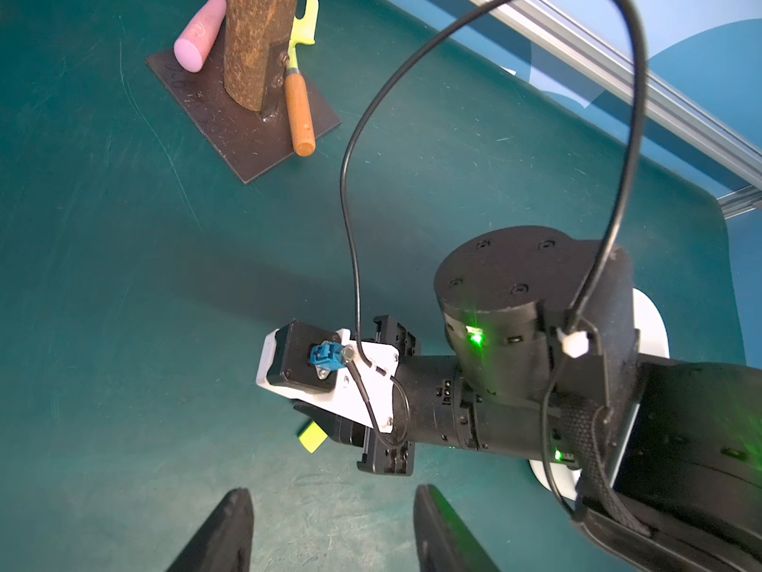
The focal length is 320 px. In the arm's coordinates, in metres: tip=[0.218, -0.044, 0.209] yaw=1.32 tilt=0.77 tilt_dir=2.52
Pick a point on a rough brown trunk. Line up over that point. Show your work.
Rough brown trunk: at (252, 54)
Going straight down, the gripper lands at: (260, 413)
Gap right in the image: about -0.029 m
Gap up in the image: about 0.276 m
Image right, in the arm's axes = (cos(yaw), sin(yaw)) = (cos(1.32), sin(1.32)) = (0.248, 0.969)
Image up, in the arm's axes = (-sin(yaw), cos(yaw)) = (-0.969, 0.248)
Move = gap right * image right + gap up * image up = -0.029 * (0.248, 0.969) + 0.276 * (-0.969, 0.248) = (-0.275, 0.040) m
New position = tip + move = (0.218, -0.044) + (-0.275, 0.040) = (-0.057, -0.004) m
Length of the move = sqrt((-0.275)^2 + 0.040^2) = 0.278 m
Lined up to begin with (within 0.02 m)? 0.278 >= 0.02, so no
